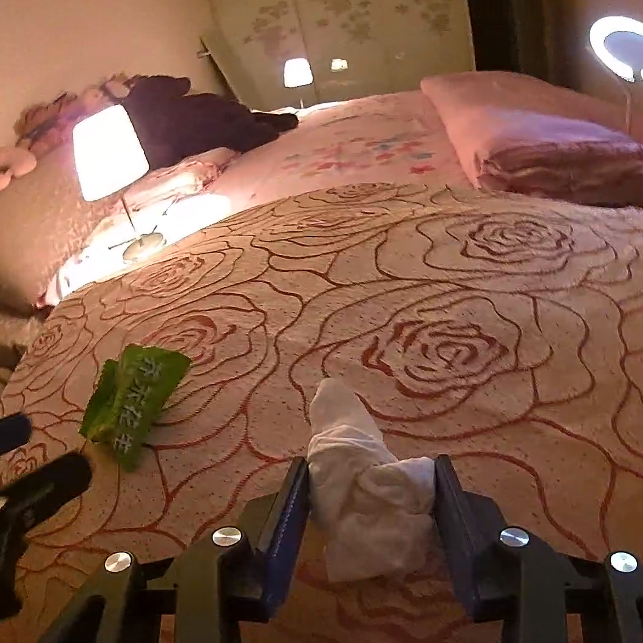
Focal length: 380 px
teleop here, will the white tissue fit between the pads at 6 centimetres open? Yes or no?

yes

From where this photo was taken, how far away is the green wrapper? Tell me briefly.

14.7 centimetres or so.

